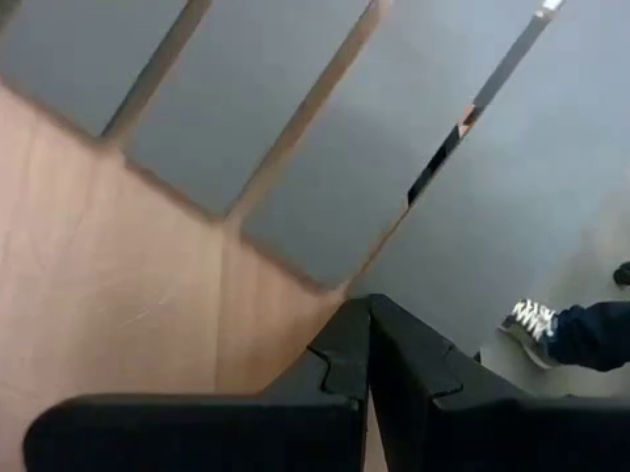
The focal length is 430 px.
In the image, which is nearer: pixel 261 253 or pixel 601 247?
pixel 261 253

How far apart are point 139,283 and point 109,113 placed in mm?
40

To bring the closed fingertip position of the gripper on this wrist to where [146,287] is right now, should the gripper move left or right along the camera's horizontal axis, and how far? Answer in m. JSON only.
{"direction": "left", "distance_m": 0.051}

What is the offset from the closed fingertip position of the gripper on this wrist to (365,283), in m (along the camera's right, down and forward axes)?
(-0.001, -0.008, 0.001)

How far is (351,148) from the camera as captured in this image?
0.107m

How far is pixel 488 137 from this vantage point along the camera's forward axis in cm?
10.6

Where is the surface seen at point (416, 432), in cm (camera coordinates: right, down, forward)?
(1.6, 3.0, 6.4)

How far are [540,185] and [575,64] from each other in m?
0.032

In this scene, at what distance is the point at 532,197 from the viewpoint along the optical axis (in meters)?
0.107

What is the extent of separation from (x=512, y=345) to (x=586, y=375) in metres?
0.229

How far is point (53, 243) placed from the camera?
93 millimetres

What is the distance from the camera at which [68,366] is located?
3.50 inches

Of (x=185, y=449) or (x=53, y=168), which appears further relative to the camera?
(x=53, y=168)

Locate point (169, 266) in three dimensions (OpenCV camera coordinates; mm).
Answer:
(-33, 7, 98)

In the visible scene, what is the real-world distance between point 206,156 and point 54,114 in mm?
35

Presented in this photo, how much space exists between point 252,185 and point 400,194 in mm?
37

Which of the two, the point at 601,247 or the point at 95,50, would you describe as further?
the point at 601,247

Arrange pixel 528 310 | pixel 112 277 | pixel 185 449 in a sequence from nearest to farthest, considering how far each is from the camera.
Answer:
1. pixel 185 449
2. pixel 112 277
3. pixel 528 310

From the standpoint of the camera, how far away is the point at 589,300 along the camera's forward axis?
1.090 metres

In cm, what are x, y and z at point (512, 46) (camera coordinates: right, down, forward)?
(4.9, -4.7, 10.3)

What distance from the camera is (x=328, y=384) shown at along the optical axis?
6.0 centimetres

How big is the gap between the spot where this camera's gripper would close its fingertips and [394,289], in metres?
0.009

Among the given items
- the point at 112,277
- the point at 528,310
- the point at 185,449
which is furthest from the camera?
the point at 528,310

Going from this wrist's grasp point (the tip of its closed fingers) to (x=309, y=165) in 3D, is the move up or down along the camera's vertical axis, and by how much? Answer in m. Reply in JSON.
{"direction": "up", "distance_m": 0.038}

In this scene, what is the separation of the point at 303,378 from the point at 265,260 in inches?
1.84

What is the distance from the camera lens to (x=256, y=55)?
0.105 meters

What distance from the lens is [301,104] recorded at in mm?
107
